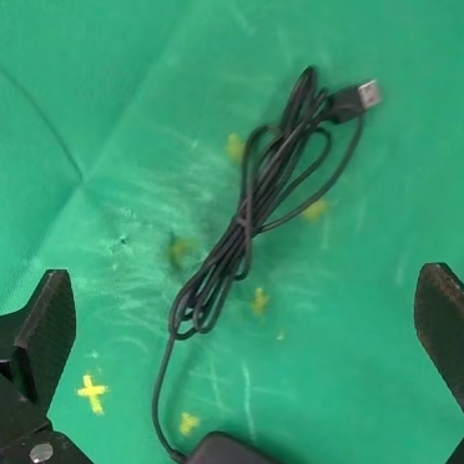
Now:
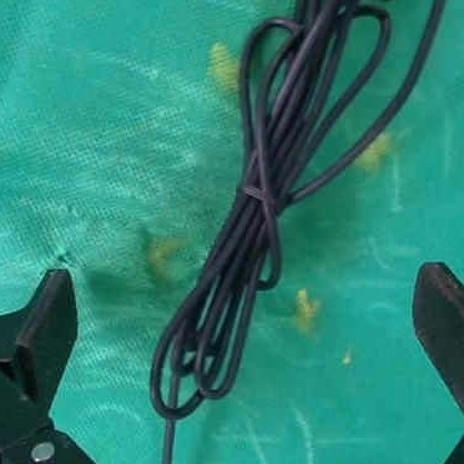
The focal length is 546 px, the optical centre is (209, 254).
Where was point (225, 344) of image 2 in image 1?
[210, 307]
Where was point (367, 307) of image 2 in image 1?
[297, 305]
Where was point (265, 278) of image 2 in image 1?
[239, 274]
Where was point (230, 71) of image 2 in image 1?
[238, 150]
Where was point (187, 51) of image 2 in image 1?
[216, 135]
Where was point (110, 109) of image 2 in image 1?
[166, 160]
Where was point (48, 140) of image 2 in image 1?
[128, 171]
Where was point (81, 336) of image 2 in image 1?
[122, 291]
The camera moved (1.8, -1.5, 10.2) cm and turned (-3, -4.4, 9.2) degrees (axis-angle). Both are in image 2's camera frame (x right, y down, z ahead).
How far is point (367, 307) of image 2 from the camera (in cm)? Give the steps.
Same point in image 1: (297, 305)
Lens distortion: small
Corrected for the turn = (297, 305) rotated by (3, 4.4, -9.2) degrees = (345, 259)
Disparity in y = 259 − 307 = -48 px
Pixels from centre = 259 − 254 = 5 px
Depth = (focal length × move down − pixels from centre × move ahead) / disparity = (546 × (-1.5) − 5 × 10.2) / (-48) = (-819 − 51) / (-48) = -870 / (-48) = 18.1 cm
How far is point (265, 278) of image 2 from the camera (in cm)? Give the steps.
Same point in image 1: (239, 274)
Lens distortion: small
Corrected for the turn = (239, 274) rotated by (3, 4.4, -9.2) degrees = (282, 237)
Disparity in y = 237 − 278 = -41 px
Pixels from centre = 237 − 254 = -17 px
Depth = (focal length × move down − pixels from centre × move ahead) / disparity = (546 × (-1.5) − (-17) × 10.2) / (-41) = (-819 − (-173.4)) / (-41) = -645.6 / (-41) = 15.7 cm
